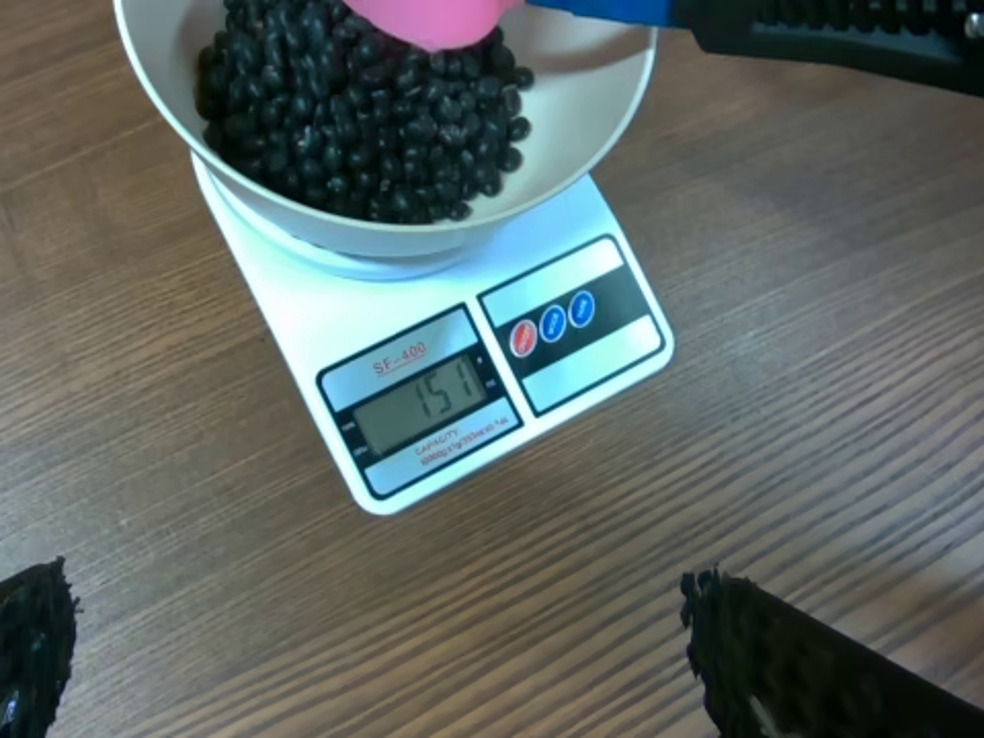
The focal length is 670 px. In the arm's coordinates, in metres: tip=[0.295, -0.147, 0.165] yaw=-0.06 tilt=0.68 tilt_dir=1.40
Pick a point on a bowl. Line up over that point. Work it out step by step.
Bowl: pixel (589, 58)
Going straight down, the gripper lands at: (354, 548)
Error right in the image ≈ 0.080 m
Error up in the image ≈ 0.176 m
Image right, in the arm's axes = (cos(yaw), sin(yaw)) = (cos(-0.06), sin(-0.06)) = (0.998, -0.060)
Image up, in the arm's axes = (-sin(yaw), cos(yaw)) = (0.060, 0.998)
Move = error right * image right + error up * image up = 0.080 * (0.998, -0.060) + 0.176 * (0.060, 0.998) = (0.090, 0.171) m
Goal = tip + move = (0.295, -0.147) + (0.090, 0.171) = (0.385, 0.024) m
Distance to move = sqrt(0.090^2 + 0.171^2) = 0.193 m
Lined up before the move (within 0.02 m)? 0.193 >= 0.02, so no
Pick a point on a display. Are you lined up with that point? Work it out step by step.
Display: pixel (443, 392)
Going straight down, the gripper lands at: (354, 548)
Error right in the image ≈ 0.033 m
Error up in the image ≈ 0.061 m
Image right, in the arm's axes = (cos(yaw), sin(yaw)) = (cos(-0.06), sin(-0.06)) = (0.998, -0.060)
Image up, in the arm's axes = (-sin(yaw), cos(yaw)) = (0.060, 0.998)
Move = error right * image right + error up * image up = 0.033 * (0.998, -0.060) + 0.061 * (0.060, 0.998) = (0.037, 0.059) m
Goal = tip + move = (0.295, -0.147) + (0.037, 0.059) = (0.332, -0.088) m
Distance to move = sqrt(0.037^2 + 0.059^2) = 0.070 m
Lined up (within 0.02 m)? 0.070 >= 0.02, so no
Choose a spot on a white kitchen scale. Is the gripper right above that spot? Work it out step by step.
White kitchen scale: pixel (452, 349)
Going straight down, the gripper lands at: (354, 548)
Error right in the image ≈ 0.036 m
Error up in the image ≈ 0.078 m
Image right, in the arm's axes = (cos(yaw), sin(yaw)) = (cos(-0.06), sin(-0.06)) = (0.998, -0.060)
Image up, in the arm's axes = (-sin(yaw), cos(yaw)) = (0.060, 0.998)
Move = error right * image right + error up * image up = 0.036 * (0.998, -0.060) + 0.078 * (0.060, 0.998) = (0.041, 0.076) m
Goal = tip + move = (0.295, -0.147) + (0.041, 0.076) = (0.336, -0.071) m
Distance to move = sqrt(0.041^2 + 0.076^2) = 0.086 m
Lined up (within 0.02 m)? 0.086 >= 0.02, so no
